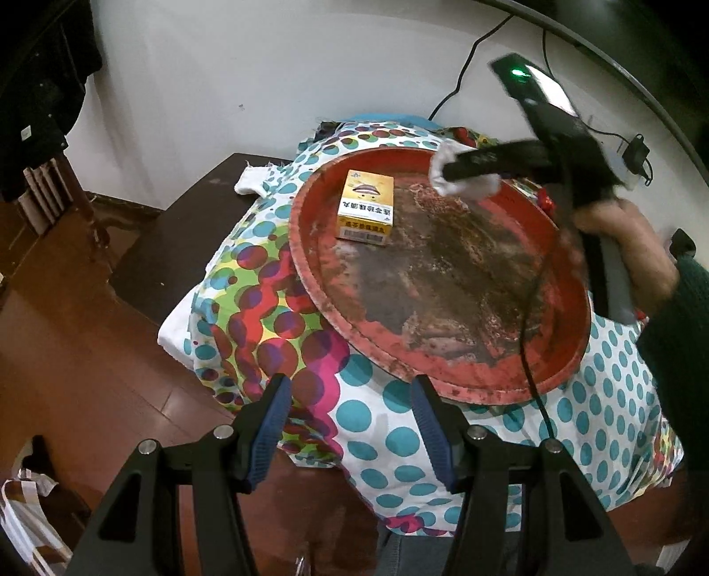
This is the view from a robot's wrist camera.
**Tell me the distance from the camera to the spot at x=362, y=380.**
189 millimetres

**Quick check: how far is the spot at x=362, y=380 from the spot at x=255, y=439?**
123 millimetres

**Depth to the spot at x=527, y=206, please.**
294 millimetres

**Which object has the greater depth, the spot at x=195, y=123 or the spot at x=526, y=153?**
The spot at x=195, y=123

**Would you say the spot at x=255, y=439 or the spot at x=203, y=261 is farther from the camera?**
The spot at x=203, y=261

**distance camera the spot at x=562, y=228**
159 millimetres

